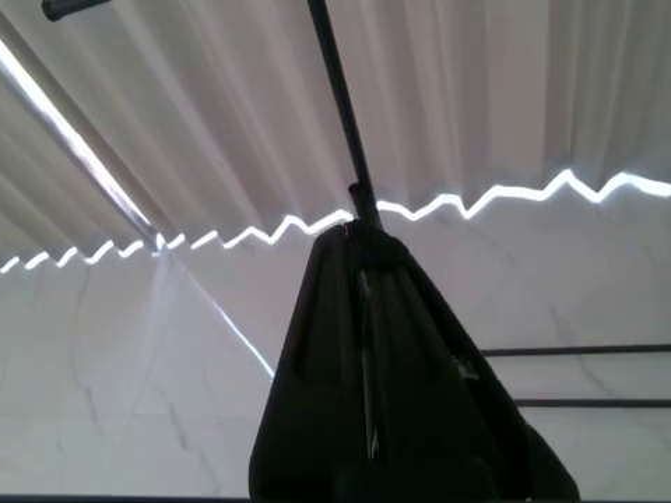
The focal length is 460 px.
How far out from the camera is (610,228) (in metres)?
1.400

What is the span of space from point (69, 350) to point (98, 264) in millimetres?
390

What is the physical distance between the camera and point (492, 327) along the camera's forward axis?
51.88 inches

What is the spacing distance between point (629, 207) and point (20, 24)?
181.5cm

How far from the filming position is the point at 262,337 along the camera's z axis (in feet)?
4.871

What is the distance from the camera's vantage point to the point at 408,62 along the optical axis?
123.6 centimetres

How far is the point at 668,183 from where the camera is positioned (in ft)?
4.676

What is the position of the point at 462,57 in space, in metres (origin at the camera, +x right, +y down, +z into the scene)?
(0.336, -0.513, 1.217)

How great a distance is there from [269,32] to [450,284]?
89.7 centimetres

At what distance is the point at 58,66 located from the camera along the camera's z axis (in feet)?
4.087

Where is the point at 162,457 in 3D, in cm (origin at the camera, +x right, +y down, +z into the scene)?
(-51.2, 61.6, 131.4)

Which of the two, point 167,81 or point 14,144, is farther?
point 14,144

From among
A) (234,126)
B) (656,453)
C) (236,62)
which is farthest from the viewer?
(234,126)

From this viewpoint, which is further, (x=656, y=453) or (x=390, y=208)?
(x=390, y=208)

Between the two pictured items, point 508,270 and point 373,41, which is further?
point 508,270

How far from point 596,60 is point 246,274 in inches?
48.82

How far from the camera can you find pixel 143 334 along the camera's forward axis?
161.2cm

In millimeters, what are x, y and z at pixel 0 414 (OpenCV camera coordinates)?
(-1210, 591, 1556)

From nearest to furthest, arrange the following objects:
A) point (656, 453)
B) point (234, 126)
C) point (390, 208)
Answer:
1. point (656, 453)
2. point (234, 126)
3. point (390, 208)

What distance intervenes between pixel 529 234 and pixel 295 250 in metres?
0.782

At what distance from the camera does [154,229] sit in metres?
1.838

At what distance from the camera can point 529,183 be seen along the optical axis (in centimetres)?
153.4

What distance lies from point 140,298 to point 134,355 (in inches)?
9.58
